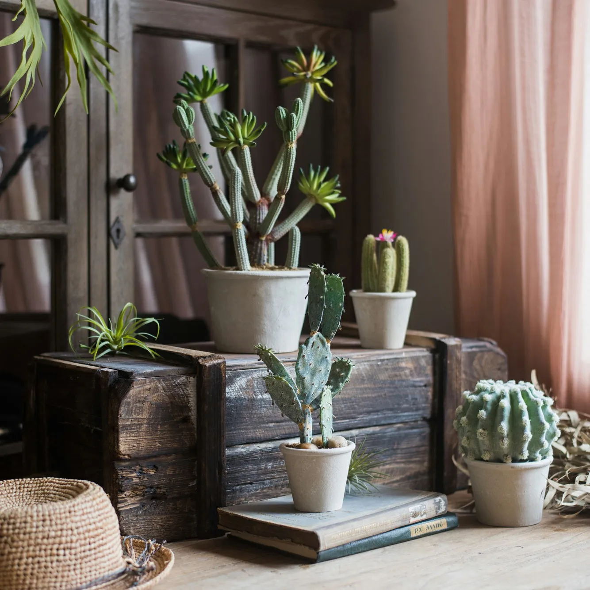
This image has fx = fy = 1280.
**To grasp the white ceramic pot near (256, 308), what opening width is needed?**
about 11 cm

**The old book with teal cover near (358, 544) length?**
about 23 cm

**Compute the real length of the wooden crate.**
about 51 cm

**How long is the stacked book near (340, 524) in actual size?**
about 24 cm

